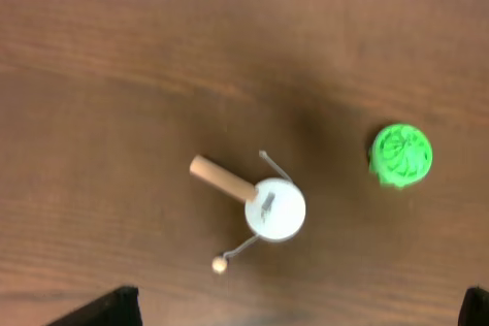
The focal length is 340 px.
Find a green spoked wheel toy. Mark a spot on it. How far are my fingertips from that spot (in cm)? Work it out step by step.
Where the fingertips would meet: at (292, 305), depth ≈ 9.5 cm
Green spoked wheel toy: at (401, 151), depth ≈ 28.0 cm
Ahead = object depth - fingertip depth = 28.0 - 9.5 = 18.5 cm
Right of the fingertips ≈ 9.0 cm
Down from the fingertips ≈ -6.3 cm
Total distance = √(ahead² + right² + down²) = √(18.5² + 9.0² + (-6.3)²) = 21.5 cm
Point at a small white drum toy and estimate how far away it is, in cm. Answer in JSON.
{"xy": [273, 199], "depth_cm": 27.8}
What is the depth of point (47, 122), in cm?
29.1
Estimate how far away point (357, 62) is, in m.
0.330
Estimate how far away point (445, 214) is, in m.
0.297
